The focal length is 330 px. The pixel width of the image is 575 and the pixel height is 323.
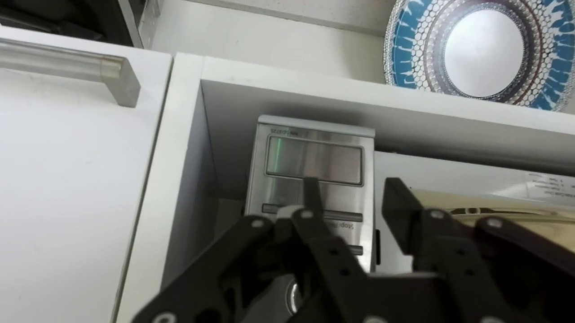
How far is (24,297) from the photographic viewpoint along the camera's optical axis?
0.171m

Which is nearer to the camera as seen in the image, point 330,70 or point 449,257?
point 449,257

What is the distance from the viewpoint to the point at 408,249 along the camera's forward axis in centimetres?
14.0

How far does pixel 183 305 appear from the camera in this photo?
8.2 cm

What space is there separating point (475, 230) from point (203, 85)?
0.185 m

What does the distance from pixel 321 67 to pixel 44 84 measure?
557mm

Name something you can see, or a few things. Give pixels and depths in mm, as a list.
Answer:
- cabinet handle (59,63): 178 mm
- control strip (278,190): 220 mm
- niche wall (184,179): 214 mm

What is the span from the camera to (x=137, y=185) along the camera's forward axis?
197 mm

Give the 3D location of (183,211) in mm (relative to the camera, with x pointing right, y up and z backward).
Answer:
(-73, -34, -226)

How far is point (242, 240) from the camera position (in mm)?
109

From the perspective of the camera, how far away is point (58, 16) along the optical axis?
0.417 meters

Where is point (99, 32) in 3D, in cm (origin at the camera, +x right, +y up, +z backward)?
(-25.2, 17.3, -43.8)

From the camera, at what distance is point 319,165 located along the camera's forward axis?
9.00 inches

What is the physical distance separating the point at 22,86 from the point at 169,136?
9.3 cm

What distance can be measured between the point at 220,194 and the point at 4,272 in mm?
370

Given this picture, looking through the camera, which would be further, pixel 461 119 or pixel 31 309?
pixel 461 119

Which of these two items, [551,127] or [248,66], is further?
[551,127]

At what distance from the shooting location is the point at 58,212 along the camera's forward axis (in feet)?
0.608
